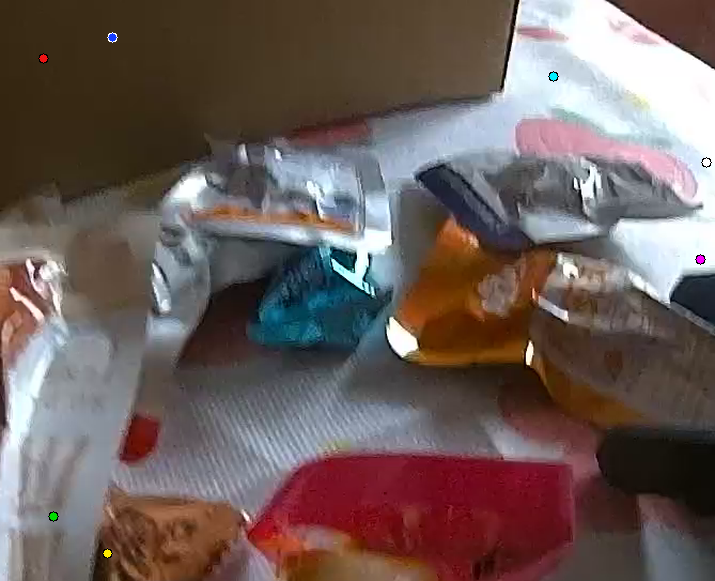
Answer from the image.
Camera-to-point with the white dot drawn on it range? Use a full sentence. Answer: From the lens, the point with the white dot drawn on it is about 26.3 cm away.
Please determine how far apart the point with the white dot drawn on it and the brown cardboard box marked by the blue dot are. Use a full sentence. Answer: Going straight from the point with the white dot drawn on it to the brown cardboard box marked by the blue dot covers 24.3 cm.
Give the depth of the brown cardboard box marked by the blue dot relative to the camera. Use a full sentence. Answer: Along the camera's viewing axis, the brown cardboard box marked by the blue dot is 19.1 cm out.
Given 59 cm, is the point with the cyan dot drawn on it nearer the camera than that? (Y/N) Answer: Y.
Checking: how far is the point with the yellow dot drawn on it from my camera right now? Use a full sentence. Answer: In camera coordinates, the point with the yellow dot drawn on it has a depth of 11.0 cm.
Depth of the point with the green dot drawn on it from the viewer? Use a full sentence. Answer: The point with the green dot drawn on it lies at roughly 11.1 cm from the camera.
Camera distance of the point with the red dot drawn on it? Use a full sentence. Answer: Along the camera's viewing axis, the point with the red dot drawn on it is 18.3 cm out.
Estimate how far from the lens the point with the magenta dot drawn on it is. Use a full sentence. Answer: The distance from the camera to the point with the magenta dot drawn on it is 20.9 cm.
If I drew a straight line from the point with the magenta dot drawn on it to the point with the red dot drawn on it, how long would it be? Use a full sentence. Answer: Between the point with the magenta dot drawn on it and the point with the red dot drawn on it, the distance is 22.6 cm.
